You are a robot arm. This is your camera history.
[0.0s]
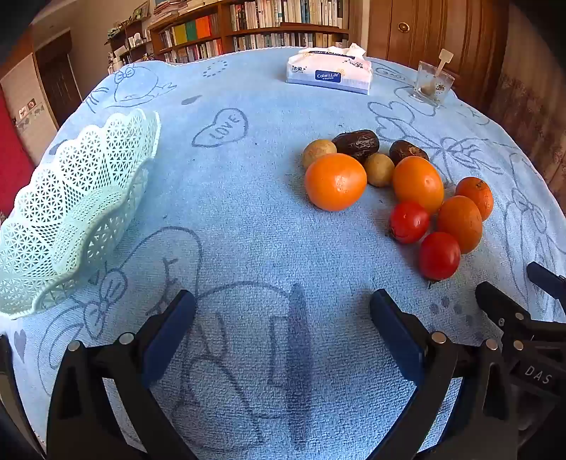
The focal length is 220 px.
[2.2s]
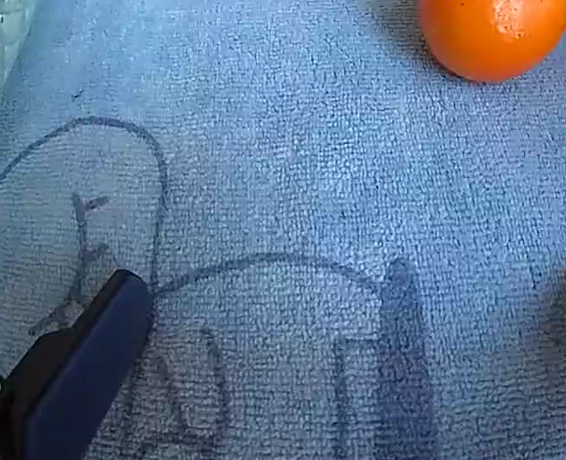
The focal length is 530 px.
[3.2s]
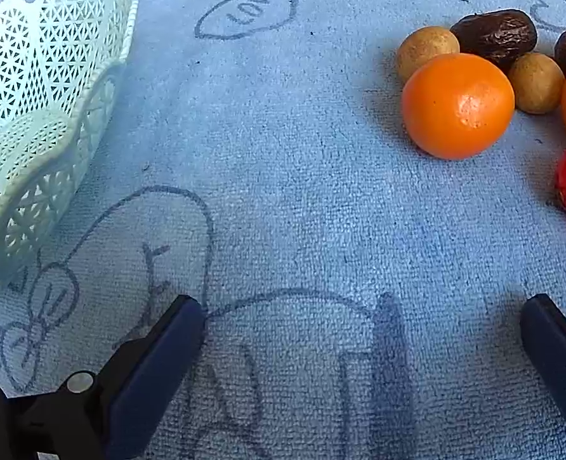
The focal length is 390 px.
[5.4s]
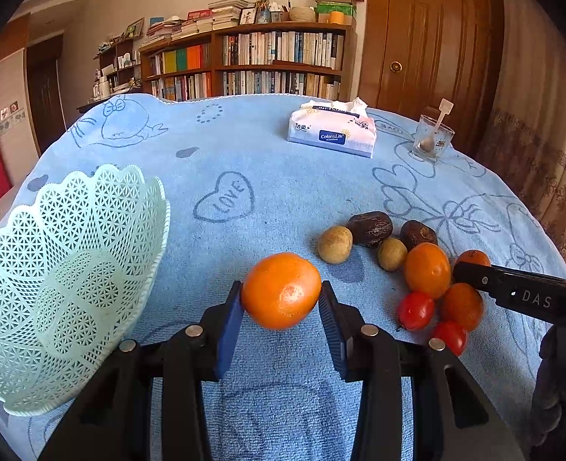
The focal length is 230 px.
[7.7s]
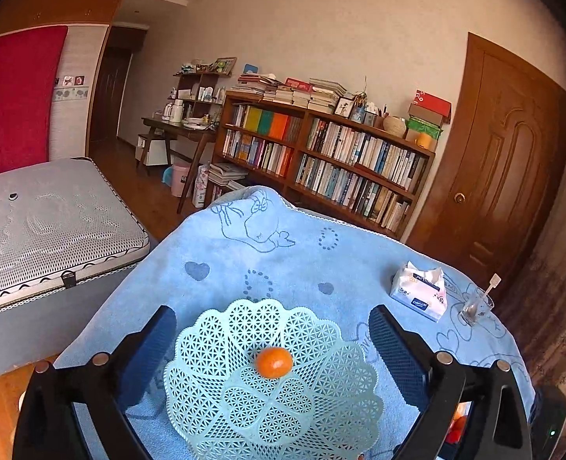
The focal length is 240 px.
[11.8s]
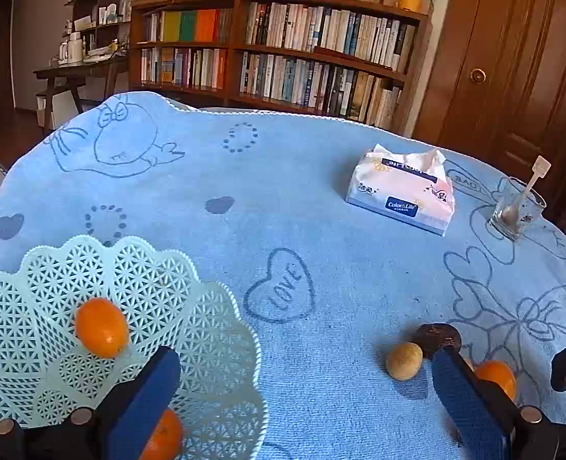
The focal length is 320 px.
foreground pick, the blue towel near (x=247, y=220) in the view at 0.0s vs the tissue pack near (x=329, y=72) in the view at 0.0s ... the blue towel
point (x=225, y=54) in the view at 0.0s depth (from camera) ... 36.9 cm
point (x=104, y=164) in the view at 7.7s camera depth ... 261.3 cm
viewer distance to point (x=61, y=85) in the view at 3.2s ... 18.5 cm
